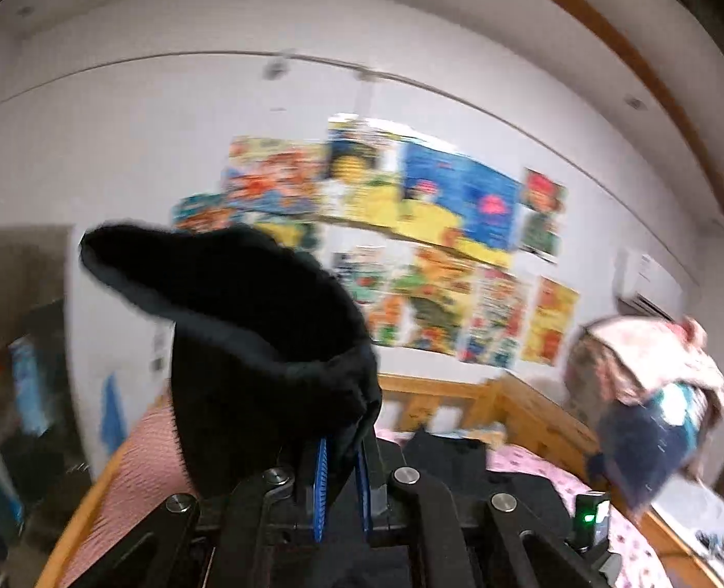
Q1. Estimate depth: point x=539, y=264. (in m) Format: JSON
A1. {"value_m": 1.158}

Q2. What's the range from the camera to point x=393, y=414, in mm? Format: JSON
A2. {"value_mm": 1109}

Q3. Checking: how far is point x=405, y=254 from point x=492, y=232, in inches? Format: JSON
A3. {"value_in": 14.1}

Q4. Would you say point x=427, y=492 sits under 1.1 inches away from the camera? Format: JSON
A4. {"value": false}

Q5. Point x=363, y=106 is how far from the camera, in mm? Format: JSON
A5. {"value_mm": 954}

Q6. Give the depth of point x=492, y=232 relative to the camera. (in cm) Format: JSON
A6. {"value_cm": 109.8}

